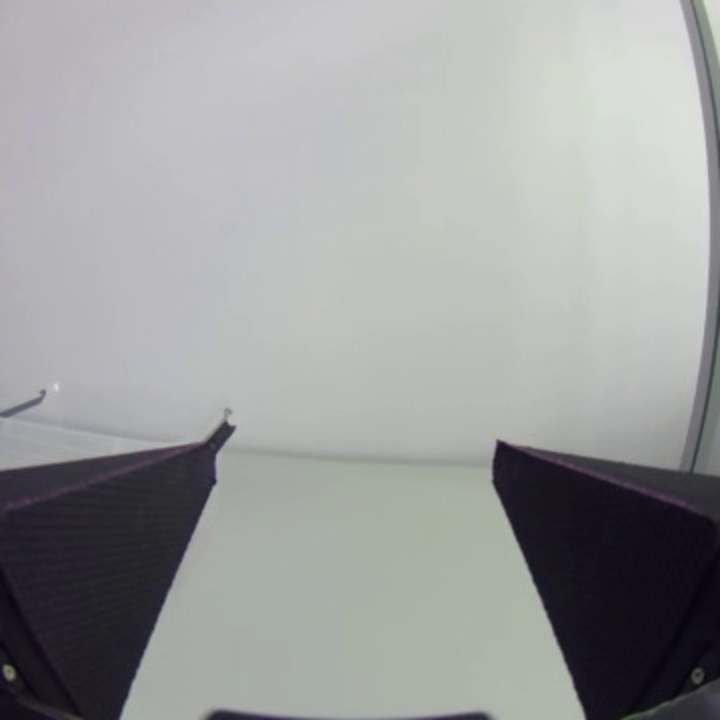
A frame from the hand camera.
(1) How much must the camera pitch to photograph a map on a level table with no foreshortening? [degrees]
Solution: about 80 degrees
